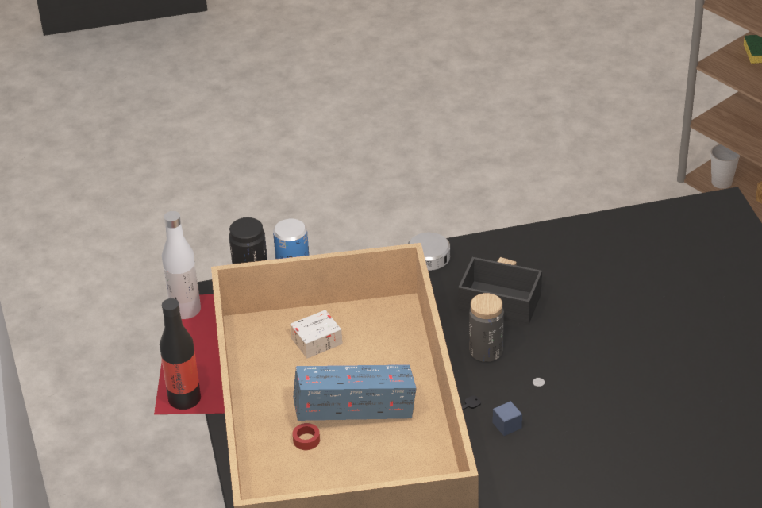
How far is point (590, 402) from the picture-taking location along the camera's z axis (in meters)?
3.025

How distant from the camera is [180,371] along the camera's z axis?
2980 millimetres

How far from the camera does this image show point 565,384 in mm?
3061

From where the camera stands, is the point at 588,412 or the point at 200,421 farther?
the point at 200,421

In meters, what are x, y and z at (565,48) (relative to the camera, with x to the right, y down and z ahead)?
(0.551, -0.613, 5.014)

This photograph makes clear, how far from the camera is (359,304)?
324.0 centimetres

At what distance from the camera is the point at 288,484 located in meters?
2.893

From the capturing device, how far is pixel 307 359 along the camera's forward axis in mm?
3129

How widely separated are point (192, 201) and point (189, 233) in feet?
0.450

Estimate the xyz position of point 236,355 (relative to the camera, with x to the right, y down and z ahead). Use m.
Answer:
(-0.271, 0.191, 3.141)

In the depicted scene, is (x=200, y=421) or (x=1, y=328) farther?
(x=200, y=421)

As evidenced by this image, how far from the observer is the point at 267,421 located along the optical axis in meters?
3.009

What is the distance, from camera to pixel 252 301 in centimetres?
321.3

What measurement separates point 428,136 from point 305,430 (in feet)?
6.101

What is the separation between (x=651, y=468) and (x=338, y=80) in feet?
7.503

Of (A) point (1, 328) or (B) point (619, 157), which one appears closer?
(A) point (1, 328)

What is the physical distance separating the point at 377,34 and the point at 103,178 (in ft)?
3.333
